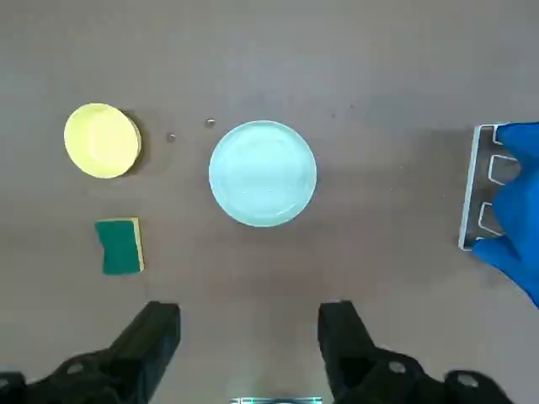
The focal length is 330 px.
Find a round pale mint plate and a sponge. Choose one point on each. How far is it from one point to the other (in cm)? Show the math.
Round pale mint plate: pixel (263, 164), depth ≈ 56.8 cm
Sponge: pixel (119, 235), depth ≈ 57.9 cm
Difference in the image plane ≈ 28.6 cm
Depth difference = 57.9 - 56.8 = 1.1 cm
Total distance = √(difference in the image plane² + depth difference²) = √(28.6² + 1.1²) = 28.6 cm
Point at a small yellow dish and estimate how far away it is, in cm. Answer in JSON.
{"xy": [102, 138], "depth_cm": 55.6}
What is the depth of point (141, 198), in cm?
58.8
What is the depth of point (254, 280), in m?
0.627
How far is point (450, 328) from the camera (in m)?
0.650
